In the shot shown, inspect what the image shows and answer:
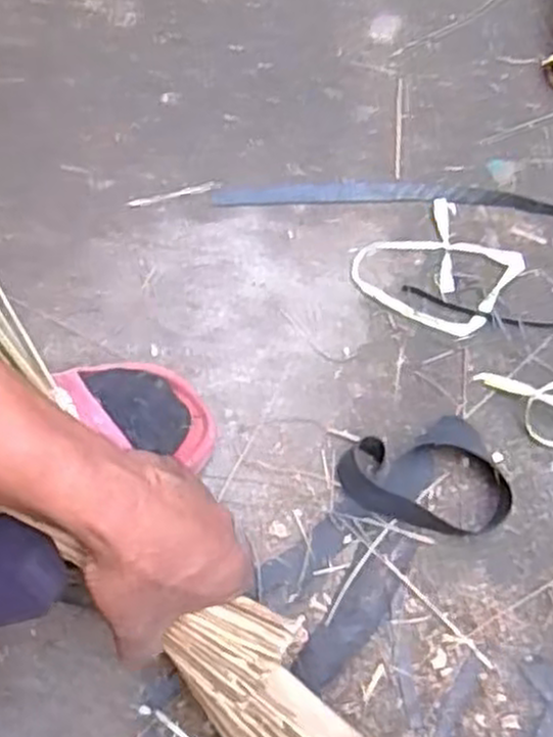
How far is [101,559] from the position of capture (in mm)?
403

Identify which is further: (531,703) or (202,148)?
(202,148)

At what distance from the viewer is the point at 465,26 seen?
26.13 inches

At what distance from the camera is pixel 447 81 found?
65.4 centimetres

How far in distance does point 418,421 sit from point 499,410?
60 millimetres

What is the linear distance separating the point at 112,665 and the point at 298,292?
30.1cm

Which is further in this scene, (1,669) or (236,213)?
(236,213)

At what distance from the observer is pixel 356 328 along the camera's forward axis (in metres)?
0.617

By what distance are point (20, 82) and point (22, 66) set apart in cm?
1.4

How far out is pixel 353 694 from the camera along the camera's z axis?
566mm

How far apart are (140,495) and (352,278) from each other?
28.2 cm

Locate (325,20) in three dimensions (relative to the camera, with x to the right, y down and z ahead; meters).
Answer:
(0.041, -0.290, 0.665)

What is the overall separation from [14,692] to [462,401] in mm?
378

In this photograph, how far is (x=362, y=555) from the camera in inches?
22.75

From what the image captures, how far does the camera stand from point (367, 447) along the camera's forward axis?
58.5cm

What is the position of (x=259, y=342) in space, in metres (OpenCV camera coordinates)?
(-0.013, -0.020, 0.615)

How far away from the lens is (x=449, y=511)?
0.592 metres

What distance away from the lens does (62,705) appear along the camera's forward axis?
559 millimetres

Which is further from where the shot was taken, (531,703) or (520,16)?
(520,16)

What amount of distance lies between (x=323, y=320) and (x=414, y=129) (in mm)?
175

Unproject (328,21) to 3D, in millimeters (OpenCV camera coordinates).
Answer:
(44, -289, 666)
